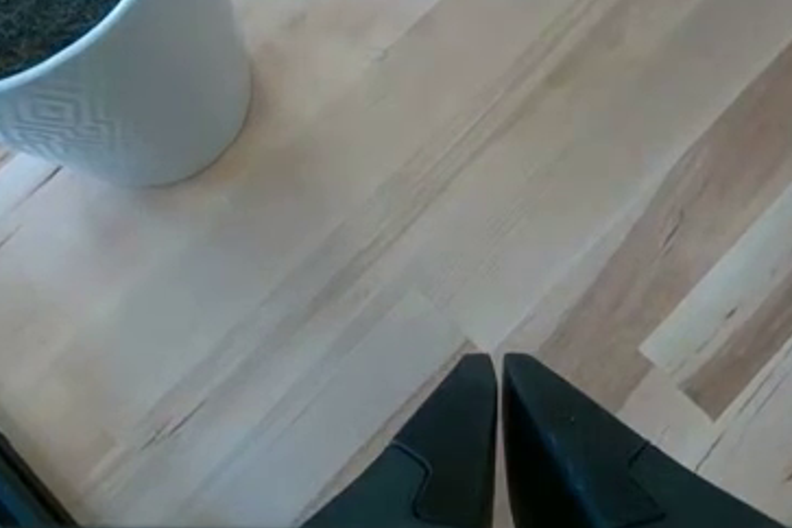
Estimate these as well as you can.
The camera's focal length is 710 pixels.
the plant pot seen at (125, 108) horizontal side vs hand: left
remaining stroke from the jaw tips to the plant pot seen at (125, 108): 13.6 centimetres
